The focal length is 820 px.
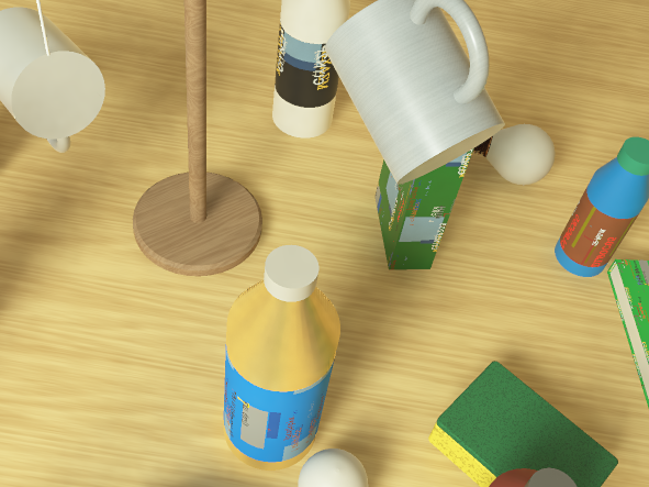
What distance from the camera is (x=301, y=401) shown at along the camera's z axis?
51.3cm

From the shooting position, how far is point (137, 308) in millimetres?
662

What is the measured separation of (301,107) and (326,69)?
4.8cm

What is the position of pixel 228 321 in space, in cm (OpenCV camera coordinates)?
(-5.8, 4.7, 49.7)

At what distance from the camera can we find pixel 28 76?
571mm

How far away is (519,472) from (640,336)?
8.98 inches

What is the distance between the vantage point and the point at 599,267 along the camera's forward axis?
724 mm

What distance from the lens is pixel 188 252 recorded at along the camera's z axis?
684 mm

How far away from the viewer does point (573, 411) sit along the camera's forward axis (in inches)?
25.48

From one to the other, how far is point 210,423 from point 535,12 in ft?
2.12

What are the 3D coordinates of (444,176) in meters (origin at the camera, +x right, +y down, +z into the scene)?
(0.091, -0.051, 0.621)

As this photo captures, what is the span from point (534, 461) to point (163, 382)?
0.917 ft

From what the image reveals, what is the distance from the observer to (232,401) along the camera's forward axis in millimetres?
539

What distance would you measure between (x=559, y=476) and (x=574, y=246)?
287 millimetres

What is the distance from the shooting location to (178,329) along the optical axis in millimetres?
654

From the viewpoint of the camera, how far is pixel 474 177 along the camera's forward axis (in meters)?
0.79

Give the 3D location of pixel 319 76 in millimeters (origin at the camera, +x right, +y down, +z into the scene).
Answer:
(-5, -151, 741)
